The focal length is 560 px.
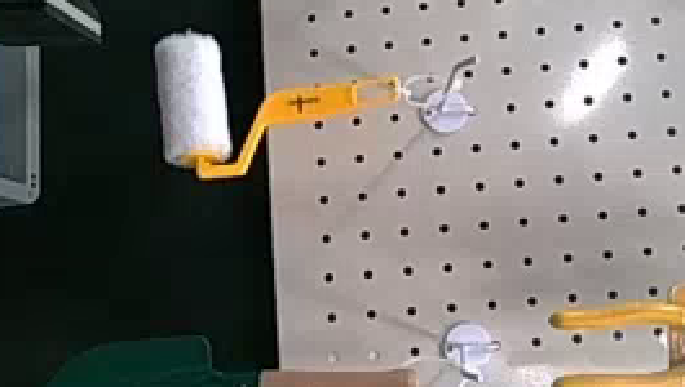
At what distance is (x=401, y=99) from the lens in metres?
0.43

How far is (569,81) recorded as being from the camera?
41.8cm

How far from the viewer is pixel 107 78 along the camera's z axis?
1.520ft

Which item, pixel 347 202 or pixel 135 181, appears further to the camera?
pixel 135 181

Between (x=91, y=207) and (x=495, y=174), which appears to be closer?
(x=495, y=174)

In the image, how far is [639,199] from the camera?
0.40 meters

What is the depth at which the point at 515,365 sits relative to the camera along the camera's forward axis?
15.01 inches

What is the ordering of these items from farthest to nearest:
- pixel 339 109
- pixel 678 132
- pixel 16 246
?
1. pixel 16 246
2. pixel 678 132
3. pixel 339 109

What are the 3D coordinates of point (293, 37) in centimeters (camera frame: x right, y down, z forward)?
(-3.7, -12.0, 44.6)

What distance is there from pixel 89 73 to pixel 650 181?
440mm

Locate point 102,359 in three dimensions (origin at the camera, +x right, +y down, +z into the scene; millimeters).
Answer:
(-138, 96, 320)

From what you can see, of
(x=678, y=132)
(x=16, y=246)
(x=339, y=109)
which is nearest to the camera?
(x=339, y=109)

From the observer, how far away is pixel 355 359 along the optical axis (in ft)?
1.29

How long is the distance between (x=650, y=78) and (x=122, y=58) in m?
0.41

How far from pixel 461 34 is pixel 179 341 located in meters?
0.30

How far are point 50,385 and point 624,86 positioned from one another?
1.421 ft

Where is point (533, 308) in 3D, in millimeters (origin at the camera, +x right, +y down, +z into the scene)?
(137, 82, 388)

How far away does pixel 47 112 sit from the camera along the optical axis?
18.11 inches

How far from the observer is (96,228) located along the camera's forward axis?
17.27 inches

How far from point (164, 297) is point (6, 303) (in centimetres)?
12.3

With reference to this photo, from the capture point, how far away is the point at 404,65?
433 millimetres

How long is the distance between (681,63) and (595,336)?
0.705 feet
